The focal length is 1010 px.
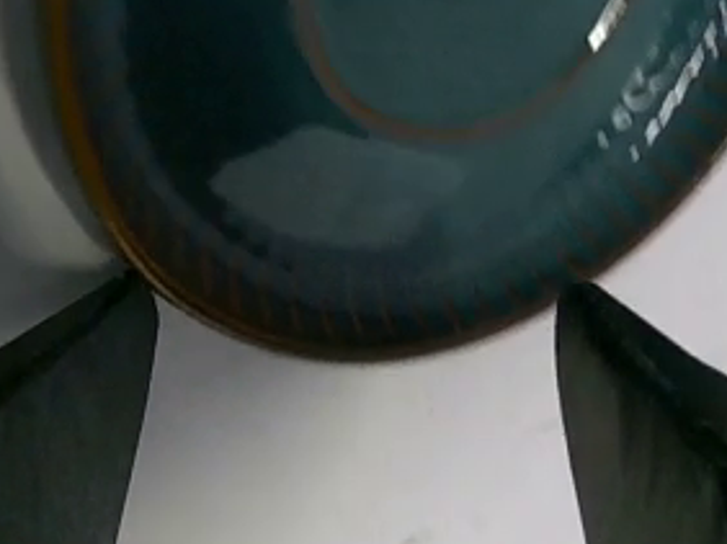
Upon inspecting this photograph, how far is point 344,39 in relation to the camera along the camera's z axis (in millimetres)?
143

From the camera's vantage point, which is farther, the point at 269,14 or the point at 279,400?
the point at 279,400

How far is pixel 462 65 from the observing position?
0.158 metres

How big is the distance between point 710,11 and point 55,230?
119mm

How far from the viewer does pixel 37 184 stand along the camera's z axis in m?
0.134

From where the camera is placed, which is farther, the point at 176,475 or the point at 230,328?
the point at 176,475

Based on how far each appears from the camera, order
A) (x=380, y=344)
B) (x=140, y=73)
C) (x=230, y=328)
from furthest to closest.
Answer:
(x=380, y=344) > (x=230, y=328) > (x=140, y=73)

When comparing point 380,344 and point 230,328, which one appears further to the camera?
point 380,344

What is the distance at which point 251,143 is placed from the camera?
0.144m

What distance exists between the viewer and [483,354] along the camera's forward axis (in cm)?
20.9

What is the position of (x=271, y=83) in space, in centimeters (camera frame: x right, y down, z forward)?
(-1.3, -2.7, 14.0)

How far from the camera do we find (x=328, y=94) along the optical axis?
0.482 feet

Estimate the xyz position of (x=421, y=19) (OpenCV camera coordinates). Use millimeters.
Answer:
(9, -38, 149)

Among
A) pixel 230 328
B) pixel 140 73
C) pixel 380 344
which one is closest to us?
pixel 140 73

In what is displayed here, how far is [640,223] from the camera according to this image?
0.189 m

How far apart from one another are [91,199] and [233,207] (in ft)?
0.086

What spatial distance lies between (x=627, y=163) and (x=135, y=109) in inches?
3.79

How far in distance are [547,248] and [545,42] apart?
3.9 cm

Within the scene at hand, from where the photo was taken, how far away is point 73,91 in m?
0.117

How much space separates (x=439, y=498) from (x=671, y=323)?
70 mm

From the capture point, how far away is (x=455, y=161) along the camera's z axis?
16.7 cm

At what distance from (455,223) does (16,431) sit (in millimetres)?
91

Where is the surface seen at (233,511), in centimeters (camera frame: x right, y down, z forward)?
(-2.4, 4.4, 19.3)
